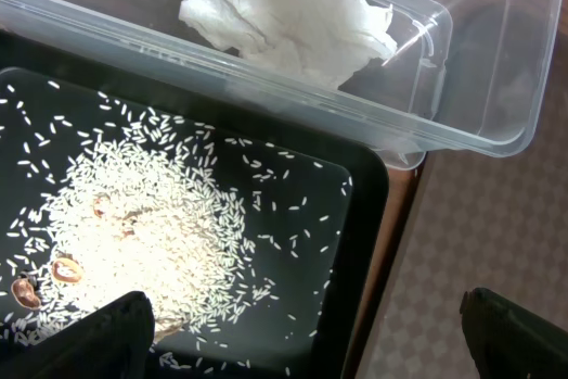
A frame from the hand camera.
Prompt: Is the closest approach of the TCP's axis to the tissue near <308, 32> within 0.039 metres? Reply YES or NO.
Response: NO

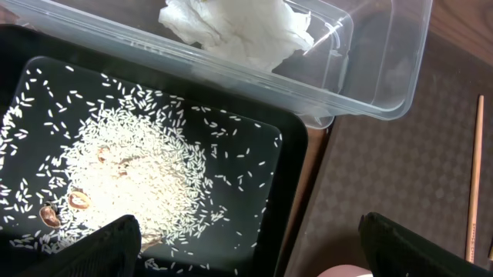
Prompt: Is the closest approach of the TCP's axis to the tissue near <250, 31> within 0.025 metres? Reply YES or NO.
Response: NO

